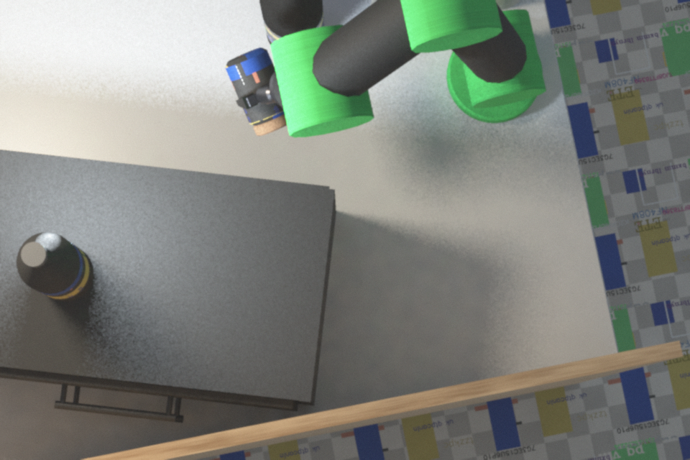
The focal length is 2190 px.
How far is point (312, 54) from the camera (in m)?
2.691
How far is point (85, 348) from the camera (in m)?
2.942
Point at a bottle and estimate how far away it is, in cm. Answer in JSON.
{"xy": [54, 267], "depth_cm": 272.3}
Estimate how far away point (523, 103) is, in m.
3.239
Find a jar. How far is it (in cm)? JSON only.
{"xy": [248, 83], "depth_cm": 293.1}
